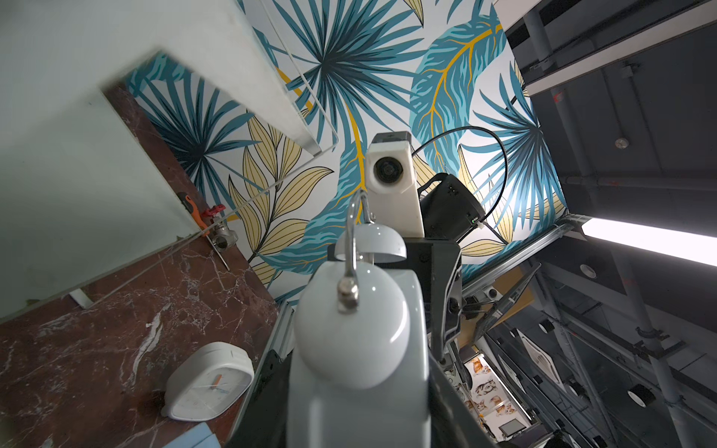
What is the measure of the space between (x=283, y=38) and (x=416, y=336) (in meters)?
0.794

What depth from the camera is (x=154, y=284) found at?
0.403 m

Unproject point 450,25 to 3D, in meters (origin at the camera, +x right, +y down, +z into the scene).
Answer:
(0.253, -0.507, 0.686)

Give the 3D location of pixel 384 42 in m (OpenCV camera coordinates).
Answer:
(0.071, -0.459, 0.681)

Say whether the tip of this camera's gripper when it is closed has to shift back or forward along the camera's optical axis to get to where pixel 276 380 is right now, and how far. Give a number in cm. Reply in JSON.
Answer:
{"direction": "back", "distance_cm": 1.7}

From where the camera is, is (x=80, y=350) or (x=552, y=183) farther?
(x=552, y=183)

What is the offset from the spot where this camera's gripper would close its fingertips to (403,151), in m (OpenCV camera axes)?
(0.032, -0.098, 0.083)

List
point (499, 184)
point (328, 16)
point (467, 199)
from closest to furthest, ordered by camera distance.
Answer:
point (467, 199)
point (328, 16)
point (499, 184)

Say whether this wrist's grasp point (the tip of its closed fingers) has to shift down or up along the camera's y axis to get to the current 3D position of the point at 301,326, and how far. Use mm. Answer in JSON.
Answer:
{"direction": "up", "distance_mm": 23}

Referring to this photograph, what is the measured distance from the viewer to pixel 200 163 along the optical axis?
70.2 centimetres

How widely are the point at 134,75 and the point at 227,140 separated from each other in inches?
10.53

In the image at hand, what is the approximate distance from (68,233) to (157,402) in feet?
0.869

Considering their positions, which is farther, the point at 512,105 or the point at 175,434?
the point at 512,105

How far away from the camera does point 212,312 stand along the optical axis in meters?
0.488

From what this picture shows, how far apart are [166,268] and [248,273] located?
25.0 cm

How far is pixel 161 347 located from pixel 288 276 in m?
0.430

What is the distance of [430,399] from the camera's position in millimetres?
76

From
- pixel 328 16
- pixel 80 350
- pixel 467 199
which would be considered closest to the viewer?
pixel 467 199

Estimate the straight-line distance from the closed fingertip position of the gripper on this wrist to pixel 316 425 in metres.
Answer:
0.031

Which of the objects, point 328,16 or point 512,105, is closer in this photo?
point 328,16

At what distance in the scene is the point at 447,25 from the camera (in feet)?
2.249

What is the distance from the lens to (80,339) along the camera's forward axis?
0.282 meters

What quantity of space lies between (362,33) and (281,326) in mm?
776

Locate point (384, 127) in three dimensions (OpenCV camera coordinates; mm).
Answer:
(77, -257, 722)

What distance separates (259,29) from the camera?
65.7 cm

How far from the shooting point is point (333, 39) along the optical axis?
2.205ft

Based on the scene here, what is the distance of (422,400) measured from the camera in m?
0.070
